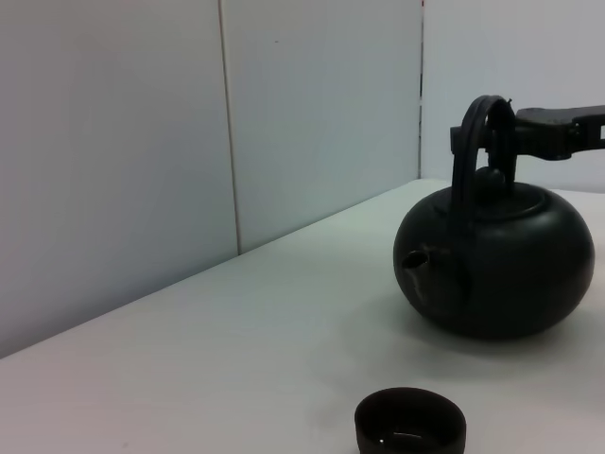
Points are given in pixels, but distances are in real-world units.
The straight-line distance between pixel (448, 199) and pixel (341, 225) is 296 millimeters.
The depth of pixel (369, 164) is 766 millimeters.
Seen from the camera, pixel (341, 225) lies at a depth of 676 millimeters.
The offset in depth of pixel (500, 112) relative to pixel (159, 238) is -145 millimeters.
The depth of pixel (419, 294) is 380 millimeters.
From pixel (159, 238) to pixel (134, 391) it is 181 millimeters.
